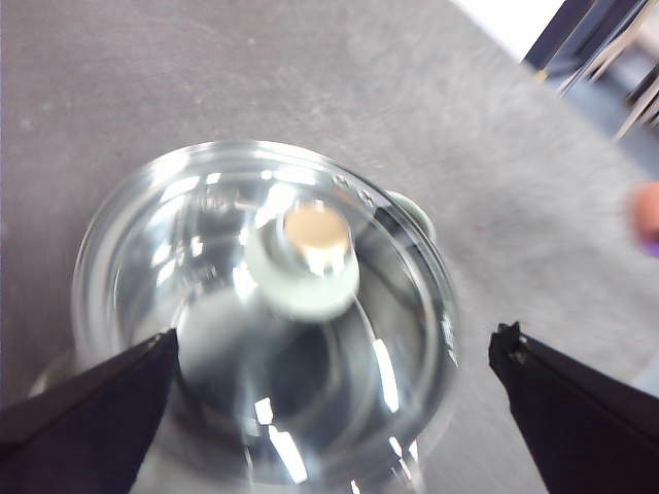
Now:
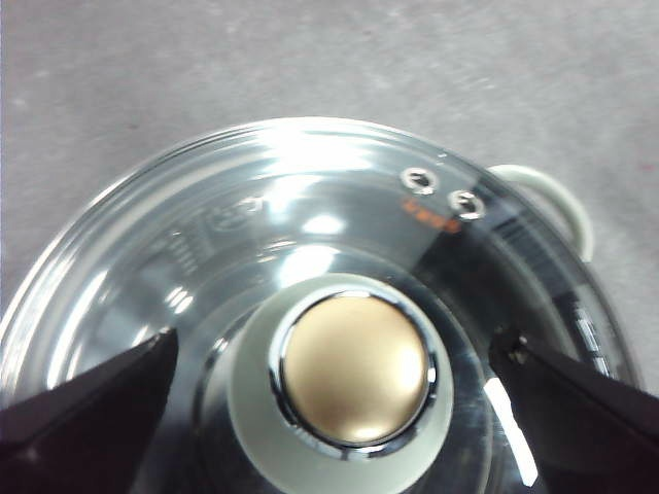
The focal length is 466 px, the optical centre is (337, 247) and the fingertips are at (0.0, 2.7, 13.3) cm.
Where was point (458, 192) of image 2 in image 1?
[362, 190]
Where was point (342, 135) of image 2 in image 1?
[294, 157]
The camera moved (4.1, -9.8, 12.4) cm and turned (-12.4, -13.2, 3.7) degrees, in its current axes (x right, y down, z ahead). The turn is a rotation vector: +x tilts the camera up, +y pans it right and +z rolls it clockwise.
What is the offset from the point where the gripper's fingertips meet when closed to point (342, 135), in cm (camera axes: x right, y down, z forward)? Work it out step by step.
In image 1: (294, 157)
Lens distortion: small
Corrected for the turn = (294, 157) rotated by (12.4, 13.2, -3.7) degrees = (393, 45)
Shift in y = 45 - 135 = -90 px
Pixels from centre = 45 - 247 = -202 px
Depth = (focal length * move down - pixels from centre * move ahead) / shift = (466 * (-9.8) - (-202) * 12.4) / (-90) = (-4566.8 - (-2504.8)) / (-90) = -2062 / (-90) = 22.9 cm
Right of the camera = (x - centre x) * depth / focal length = (342 - 337) * 22.9 / 466 = 0.2 cm
Down from the camera = (y - centre y) * depth / focal length = (135 - 247) * 22.9 / 466 = -5.5 cm
From the fingertips = (right, down, depth) - fingertips = (0.2, -5.5, 22.9) - (0.0, 2.7, 13.3) = (0.2, -8.2, 9.6) cm
Is that point where the fingertips would close? no
